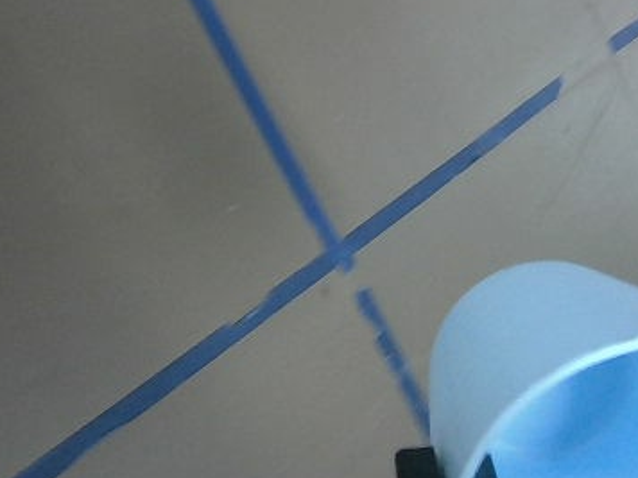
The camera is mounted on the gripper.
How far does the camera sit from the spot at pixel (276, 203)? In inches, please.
I'd say 15.3 in.
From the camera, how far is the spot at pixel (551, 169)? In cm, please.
Estimated at 47.8 cm.
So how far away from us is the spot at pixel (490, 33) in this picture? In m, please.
The camera is 0.460 m from the spot at pixel (490, 33).
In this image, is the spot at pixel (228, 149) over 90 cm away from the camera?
no
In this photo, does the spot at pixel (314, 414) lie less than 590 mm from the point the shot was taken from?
yes
